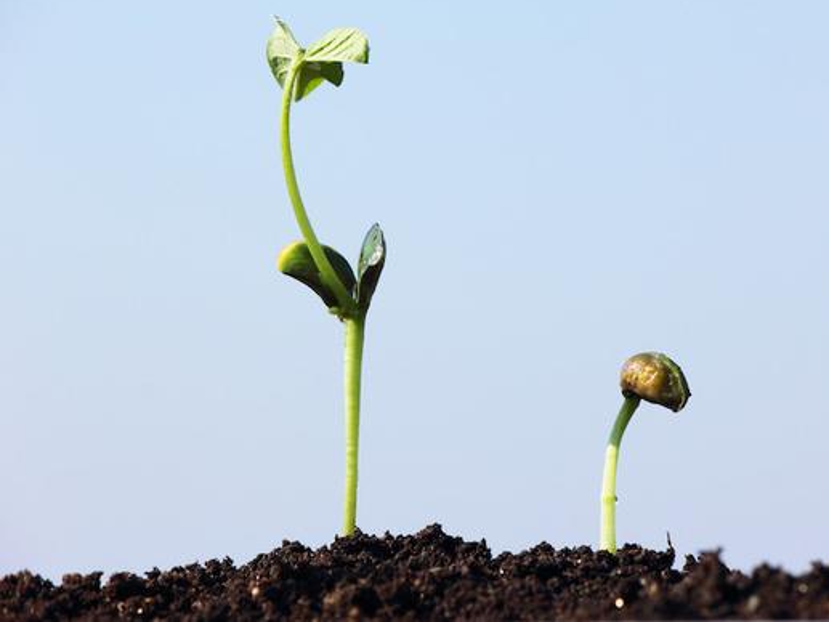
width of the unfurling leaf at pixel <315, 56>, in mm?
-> 19mm.
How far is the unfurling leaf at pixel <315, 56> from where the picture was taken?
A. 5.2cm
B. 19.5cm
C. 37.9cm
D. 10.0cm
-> C. 37.9cm
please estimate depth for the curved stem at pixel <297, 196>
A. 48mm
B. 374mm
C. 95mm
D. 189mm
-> B. 374mm
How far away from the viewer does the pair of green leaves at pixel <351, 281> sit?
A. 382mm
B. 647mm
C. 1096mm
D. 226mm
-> A. 382mm
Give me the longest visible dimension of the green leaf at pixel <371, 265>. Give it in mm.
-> 16mm.
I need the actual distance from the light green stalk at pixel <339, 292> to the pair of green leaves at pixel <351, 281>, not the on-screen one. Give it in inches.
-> 0.2in.
